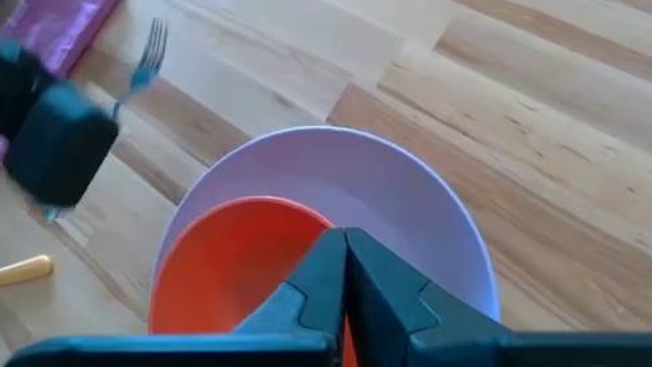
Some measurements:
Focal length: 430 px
(1) Please identify which of the spot at (303, 147) and the spot at (73, 32) is nearest the camera.
A. the spot at (303, 147) B. the spot at (73, 32)
Solution: A
(2) what is distance of the fork at (146, 58) to the camera
A. 426 millimetres B. 819 millimetres
Solution: A
(3) Range to the spot at (123, 292)?
A. 764 millimetres B. 383 millimetres
Solution: B
